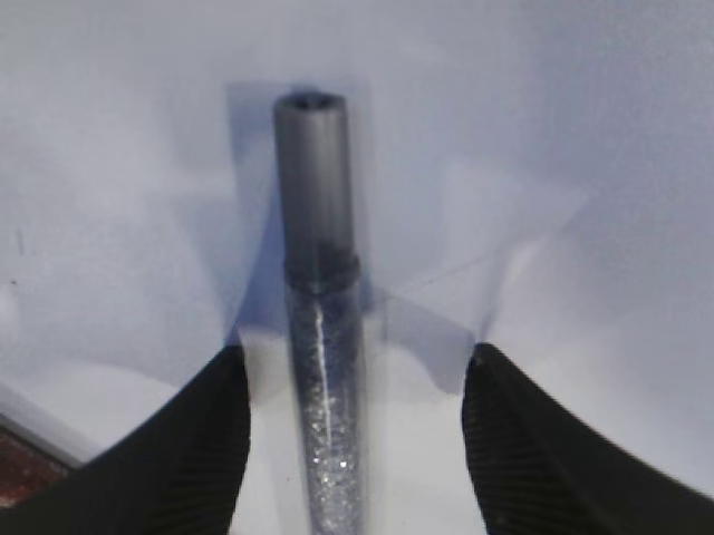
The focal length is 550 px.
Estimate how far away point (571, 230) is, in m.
0.107
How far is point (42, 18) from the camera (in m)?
0.084
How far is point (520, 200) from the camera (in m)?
0.103
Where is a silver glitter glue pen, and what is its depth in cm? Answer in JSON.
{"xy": [310, 119], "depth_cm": 8.5}
